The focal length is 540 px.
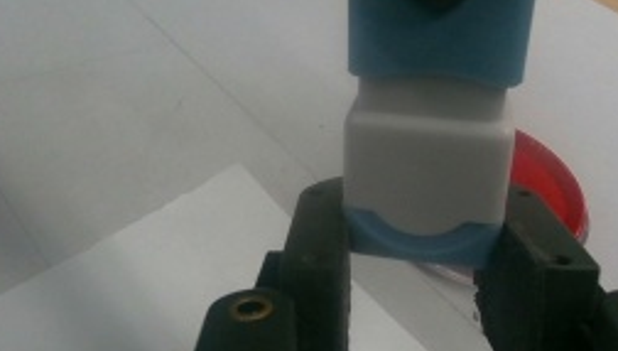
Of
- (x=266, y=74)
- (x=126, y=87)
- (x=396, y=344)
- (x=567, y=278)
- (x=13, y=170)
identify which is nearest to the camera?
(x=567, y=278)

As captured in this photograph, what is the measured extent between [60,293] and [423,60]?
0.414 feet

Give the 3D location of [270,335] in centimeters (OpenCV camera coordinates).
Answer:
(-0.4, 1.9, 6.4)

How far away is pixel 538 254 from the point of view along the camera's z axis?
0.238 ft

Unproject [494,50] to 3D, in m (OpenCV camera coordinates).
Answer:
(0.027, -0.018, 0.075)

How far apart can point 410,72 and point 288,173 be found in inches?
4.94

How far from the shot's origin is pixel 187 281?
161mm

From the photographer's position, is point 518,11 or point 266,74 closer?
point 518,11

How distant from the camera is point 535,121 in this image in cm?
25.0

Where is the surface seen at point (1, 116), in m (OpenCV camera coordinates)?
(-0.110, -0.021, 0.205)

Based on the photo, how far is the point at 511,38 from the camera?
74 mm

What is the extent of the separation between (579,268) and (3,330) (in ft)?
0.467

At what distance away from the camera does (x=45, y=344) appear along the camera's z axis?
5.70 inches

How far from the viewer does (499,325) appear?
0.276ft

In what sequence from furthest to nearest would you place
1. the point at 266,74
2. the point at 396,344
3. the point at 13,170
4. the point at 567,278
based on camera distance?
1. the point at 266,74
2. the point at 13,170
3. the point at 396,344
4. the point at 567,278

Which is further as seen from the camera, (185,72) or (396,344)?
(185,72)

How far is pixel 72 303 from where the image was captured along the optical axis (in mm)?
154

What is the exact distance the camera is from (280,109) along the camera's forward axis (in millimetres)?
229

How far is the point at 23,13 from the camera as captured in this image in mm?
252

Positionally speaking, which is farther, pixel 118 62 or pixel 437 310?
pixel 118 62

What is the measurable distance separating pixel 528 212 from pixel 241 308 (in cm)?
5.0

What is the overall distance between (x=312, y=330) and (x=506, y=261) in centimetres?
3.3
